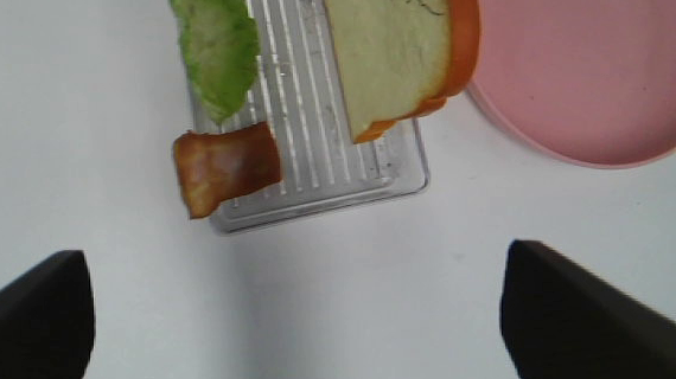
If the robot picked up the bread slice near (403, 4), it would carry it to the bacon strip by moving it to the left in the frame.
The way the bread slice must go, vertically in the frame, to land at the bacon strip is down.
